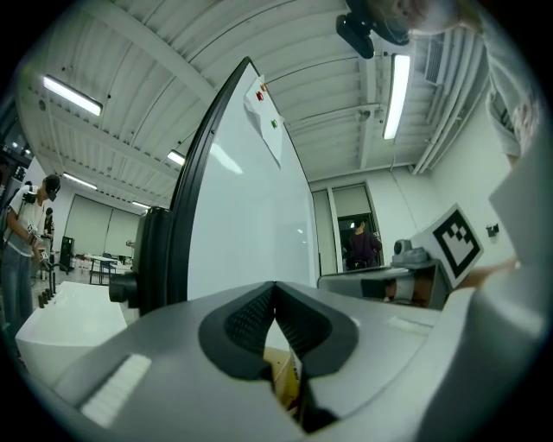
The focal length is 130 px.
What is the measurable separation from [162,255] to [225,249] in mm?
71

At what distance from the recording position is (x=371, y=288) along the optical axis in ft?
0.328

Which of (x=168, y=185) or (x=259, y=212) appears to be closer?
(x=259, y=212)

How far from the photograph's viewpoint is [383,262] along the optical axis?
5.849 feet

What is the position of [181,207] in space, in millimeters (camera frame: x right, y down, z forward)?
(-76, -11, 91)

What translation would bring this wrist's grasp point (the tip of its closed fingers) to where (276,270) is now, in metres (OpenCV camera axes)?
(-0.008, 0.046, 0.140)

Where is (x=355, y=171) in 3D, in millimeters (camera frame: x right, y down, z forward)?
(1550, -969, 2236)

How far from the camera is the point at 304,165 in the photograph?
236.7 cm

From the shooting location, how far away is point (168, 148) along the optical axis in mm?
1677

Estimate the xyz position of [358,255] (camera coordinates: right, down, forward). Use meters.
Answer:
(1.196, 0.517, 1.692)

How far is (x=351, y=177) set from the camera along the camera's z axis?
2.397 m

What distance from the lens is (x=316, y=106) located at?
126.5 centimetres

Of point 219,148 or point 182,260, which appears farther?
point 219,148

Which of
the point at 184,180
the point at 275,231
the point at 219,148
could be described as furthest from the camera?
the point at 275,231

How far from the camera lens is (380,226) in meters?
1.944

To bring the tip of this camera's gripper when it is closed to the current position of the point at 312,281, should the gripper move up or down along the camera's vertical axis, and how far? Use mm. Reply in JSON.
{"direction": "down", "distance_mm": 279}

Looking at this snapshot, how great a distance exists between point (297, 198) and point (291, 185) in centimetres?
8.8

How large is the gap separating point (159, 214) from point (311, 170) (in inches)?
108.59

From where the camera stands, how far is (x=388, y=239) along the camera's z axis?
183.4 cm

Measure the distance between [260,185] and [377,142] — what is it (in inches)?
98.83

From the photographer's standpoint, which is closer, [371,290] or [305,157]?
[371,290]

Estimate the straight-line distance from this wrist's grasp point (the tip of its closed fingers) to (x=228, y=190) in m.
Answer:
0.119

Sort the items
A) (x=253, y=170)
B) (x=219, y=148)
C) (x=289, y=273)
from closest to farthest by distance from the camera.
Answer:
(x=219, y=148), (x=253, y=170), (x=289, y=273)

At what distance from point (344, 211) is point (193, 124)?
294.0 cm

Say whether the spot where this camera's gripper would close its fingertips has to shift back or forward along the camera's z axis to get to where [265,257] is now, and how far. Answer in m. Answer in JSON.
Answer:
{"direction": "forward", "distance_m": 0.108}

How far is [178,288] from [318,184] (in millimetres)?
2933

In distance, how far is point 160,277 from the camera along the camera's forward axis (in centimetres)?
6.4
